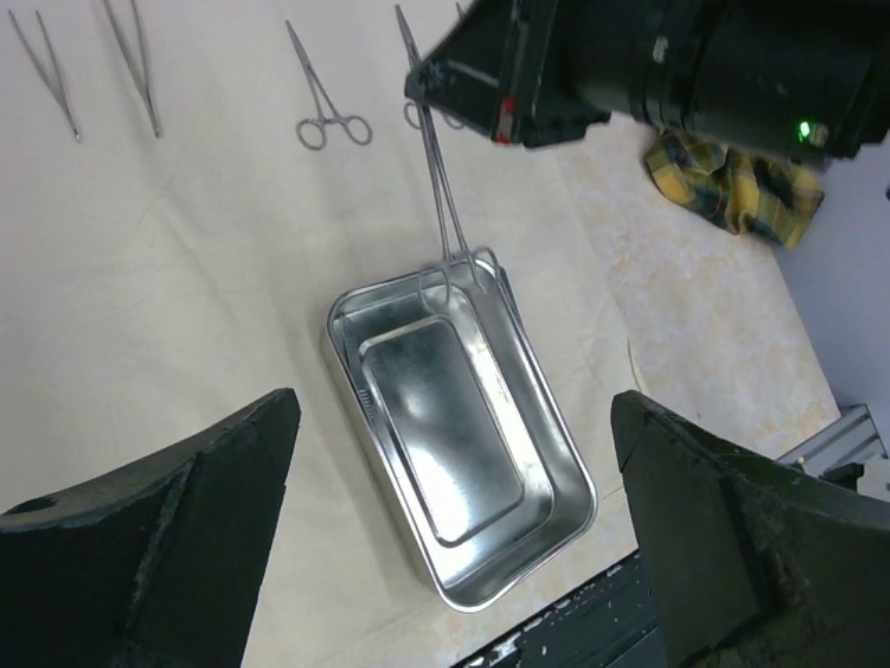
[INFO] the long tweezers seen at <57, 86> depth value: 37.2 cm
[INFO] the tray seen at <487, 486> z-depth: 44.5 cm
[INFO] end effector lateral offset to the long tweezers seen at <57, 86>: left 27.7 cm
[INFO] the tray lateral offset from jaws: right 2.7 cm
